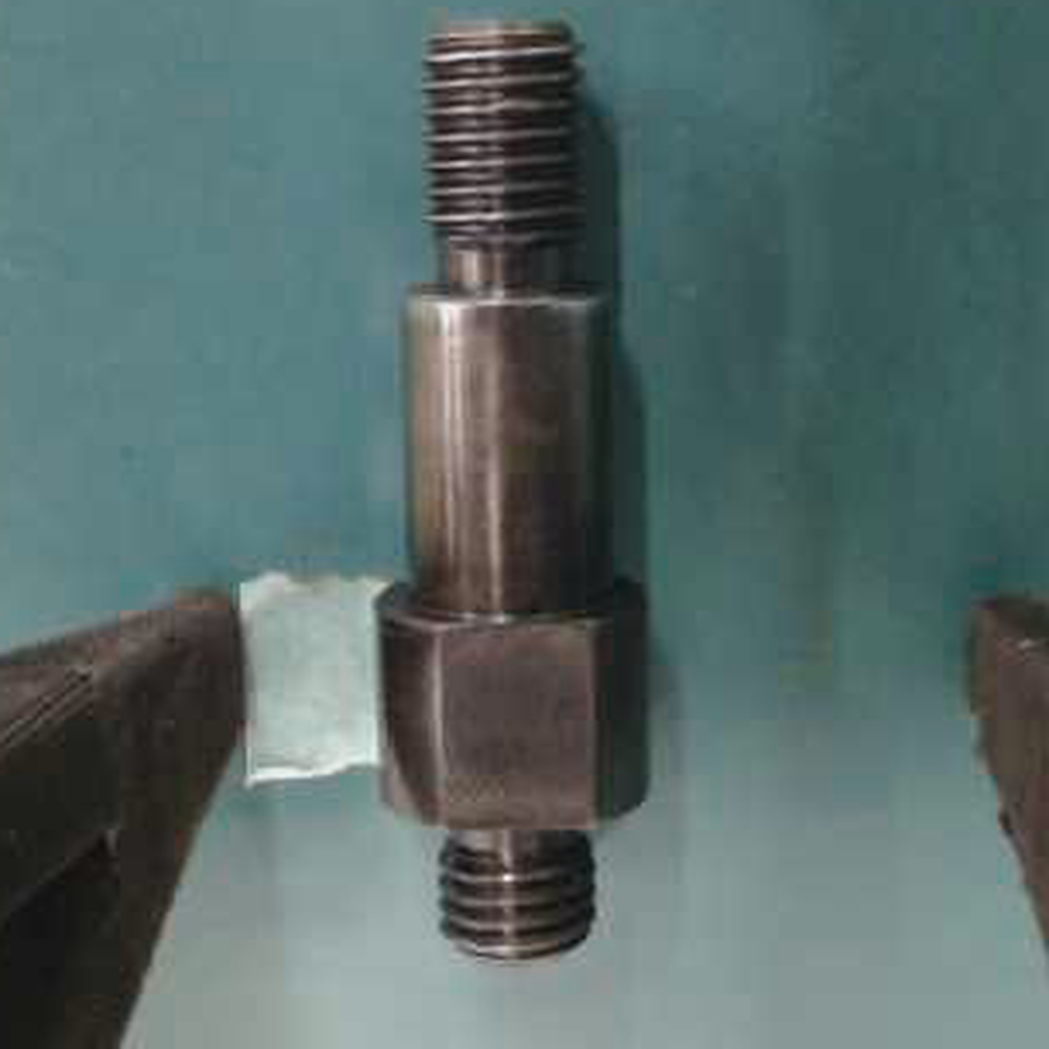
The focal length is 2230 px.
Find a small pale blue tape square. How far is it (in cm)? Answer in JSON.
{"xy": [313, 677], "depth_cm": 17.1}
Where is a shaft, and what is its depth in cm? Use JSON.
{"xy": [505, 625], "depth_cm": 15.8}
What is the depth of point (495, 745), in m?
0.159
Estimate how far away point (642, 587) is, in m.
0.166
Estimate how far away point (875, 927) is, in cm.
18.1
